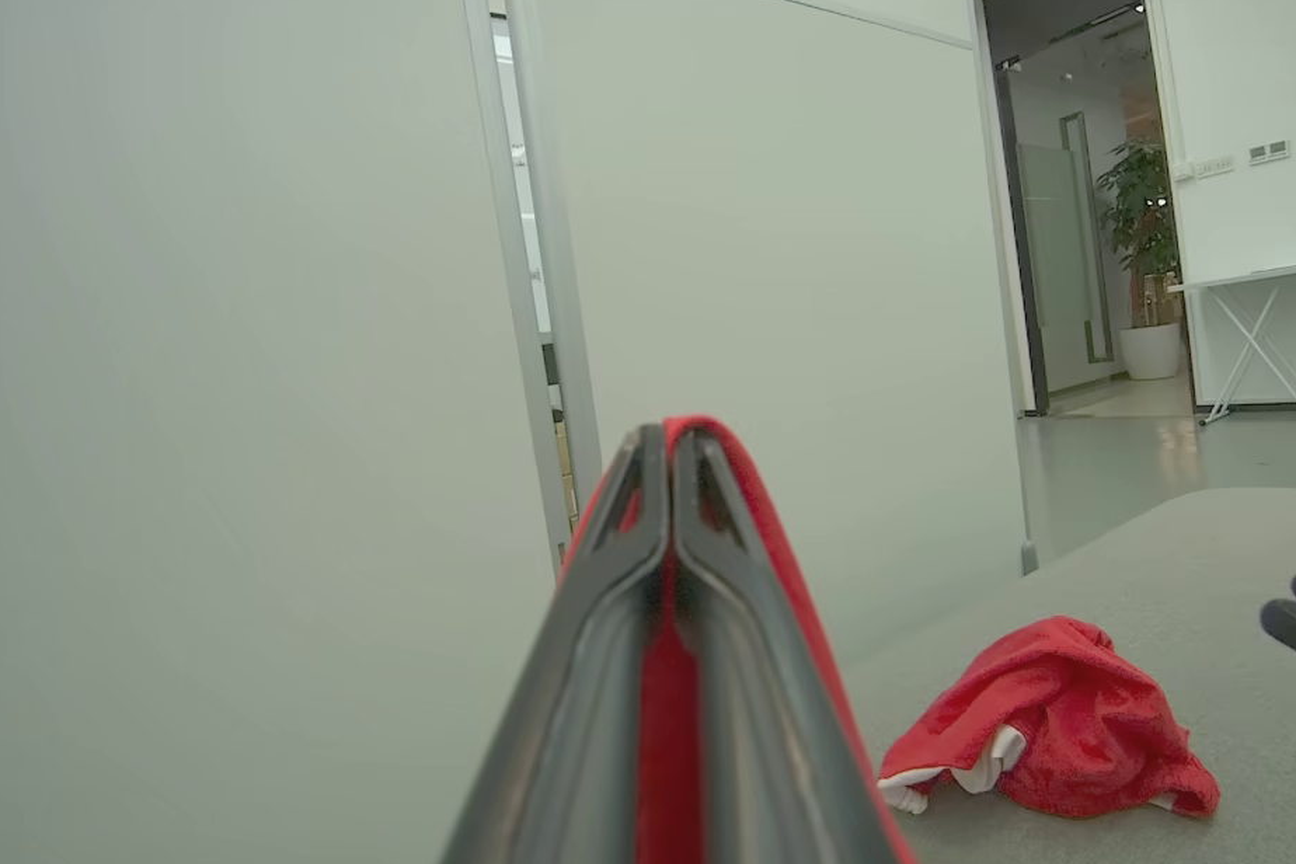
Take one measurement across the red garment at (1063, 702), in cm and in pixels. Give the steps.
Actual size: about 12.7 cm
Edge pixels: (1045, 811), (1077, 620)
Size in the image = sqrt((1077 - 1045)^2 + (811 - 620)^2) = 194 px
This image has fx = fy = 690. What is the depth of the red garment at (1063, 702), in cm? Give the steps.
Depth = focal length * actual size / size in the image = 690 * 12.7 / 194 = 45.2 cm
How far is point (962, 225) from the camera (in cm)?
128.1
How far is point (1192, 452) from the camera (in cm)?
290.6
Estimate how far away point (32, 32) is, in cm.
54.7
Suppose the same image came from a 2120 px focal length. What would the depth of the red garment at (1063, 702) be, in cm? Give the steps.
Depth = focal length * actual size / size in the image = 2120 * 12.7 / 194 = 138.8 cm
